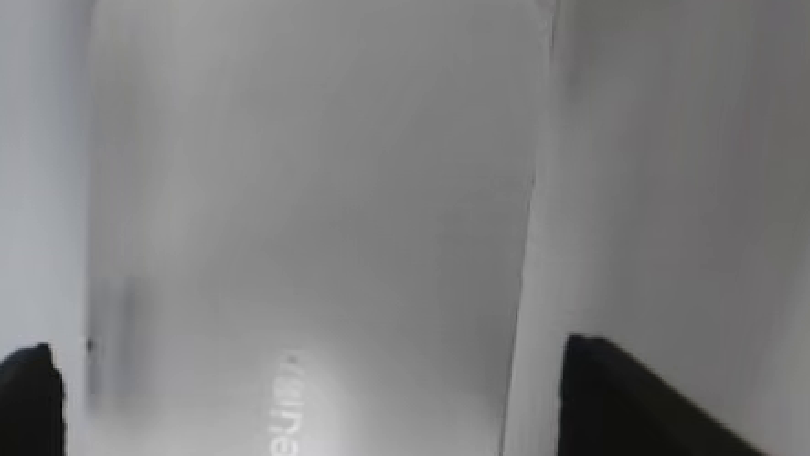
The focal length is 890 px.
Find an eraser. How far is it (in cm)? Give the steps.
Position in the image: (311, 304)
Opposite edges: (89, 306), (516, 311)
Apparent size = sqrt((516 - 89)^2 + (311 - 306)^2) = 427 px
Actual size: about 6.6 cm
Depth = focal length * actual size / apparent size = 890 * 6.6 / 427 = 13.8 cm
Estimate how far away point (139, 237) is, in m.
0.14
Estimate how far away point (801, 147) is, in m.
0.16
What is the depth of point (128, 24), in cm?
13.0
